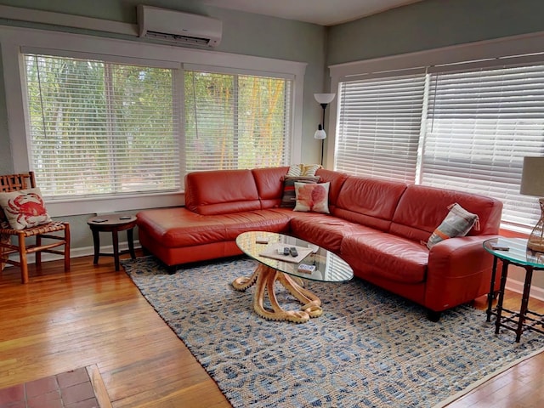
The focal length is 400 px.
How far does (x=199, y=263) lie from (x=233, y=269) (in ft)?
1.35

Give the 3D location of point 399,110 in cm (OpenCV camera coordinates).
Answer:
(149, -109, 466)

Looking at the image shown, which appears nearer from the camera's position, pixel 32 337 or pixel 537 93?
pixel 32 337

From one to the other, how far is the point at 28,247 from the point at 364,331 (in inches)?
124

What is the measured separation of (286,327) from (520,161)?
253cm

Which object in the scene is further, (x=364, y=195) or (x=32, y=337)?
(x=364, y=195)

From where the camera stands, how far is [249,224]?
418 cm

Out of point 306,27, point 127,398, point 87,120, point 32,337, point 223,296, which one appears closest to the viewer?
point 127,398

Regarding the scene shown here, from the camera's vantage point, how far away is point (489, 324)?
2996 millimetres

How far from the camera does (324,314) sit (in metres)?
3.10

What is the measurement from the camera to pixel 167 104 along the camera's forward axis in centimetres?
463

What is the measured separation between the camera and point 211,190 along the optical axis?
4.55m

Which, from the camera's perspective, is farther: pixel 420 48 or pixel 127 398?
pixel 420 48

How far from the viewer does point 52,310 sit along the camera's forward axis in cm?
307

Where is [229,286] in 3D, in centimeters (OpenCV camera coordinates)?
(-37, 74, 357)

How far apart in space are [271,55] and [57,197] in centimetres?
307

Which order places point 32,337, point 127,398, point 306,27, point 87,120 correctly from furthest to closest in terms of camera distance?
point 306,27 → point 87,120 → point 32,337 → point 127,398

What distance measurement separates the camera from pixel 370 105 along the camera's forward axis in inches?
199

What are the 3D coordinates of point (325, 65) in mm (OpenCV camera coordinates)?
(745, -1937, 5633)

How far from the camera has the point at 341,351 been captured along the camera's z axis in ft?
8.52

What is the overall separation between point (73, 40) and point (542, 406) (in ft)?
15.4

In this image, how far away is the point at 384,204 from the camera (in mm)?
4152

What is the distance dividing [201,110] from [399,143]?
2.38 meters
